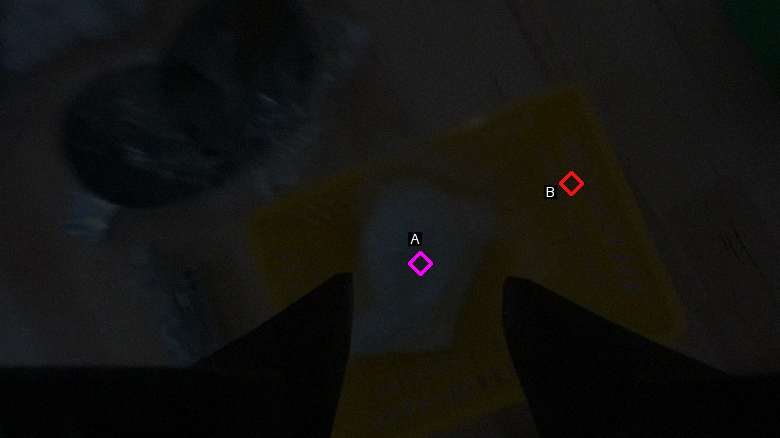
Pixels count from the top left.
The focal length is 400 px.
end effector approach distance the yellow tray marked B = 0.08 m.
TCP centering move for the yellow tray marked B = 0.07 m right, then 0.01 m up.
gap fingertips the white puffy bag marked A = 0.05 m.
